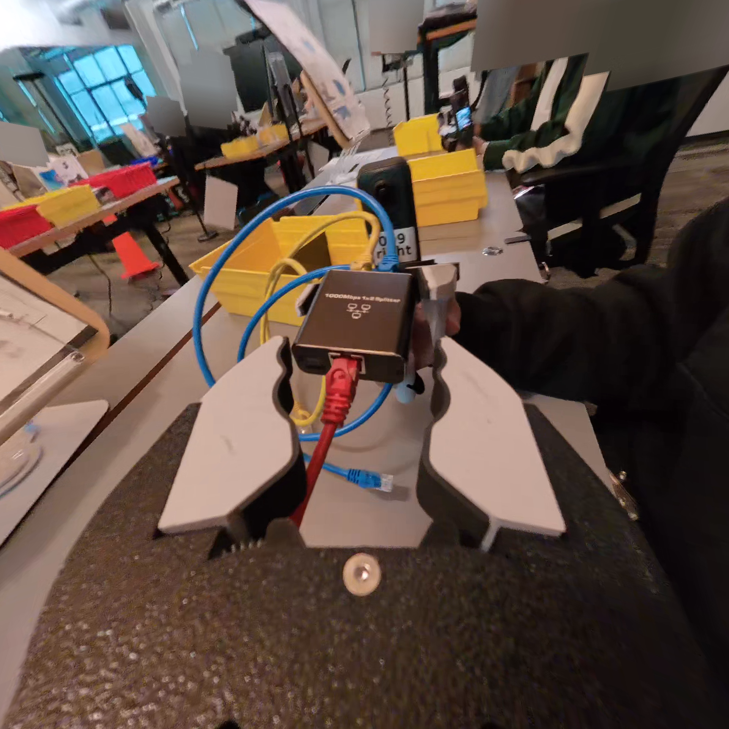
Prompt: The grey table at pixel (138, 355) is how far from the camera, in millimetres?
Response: 543 mm from the camera.

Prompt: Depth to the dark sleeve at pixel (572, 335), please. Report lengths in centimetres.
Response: Maybe 29.5 cm.

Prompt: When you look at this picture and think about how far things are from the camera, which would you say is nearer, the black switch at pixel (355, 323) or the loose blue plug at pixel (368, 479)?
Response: The black switch, it seems.

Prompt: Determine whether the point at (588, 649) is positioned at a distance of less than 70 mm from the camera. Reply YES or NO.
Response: YES.

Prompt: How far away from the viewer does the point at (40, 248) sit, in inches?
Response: 51.0 in.

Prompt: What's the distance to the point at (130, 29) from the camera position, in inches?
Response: 196.0 in.

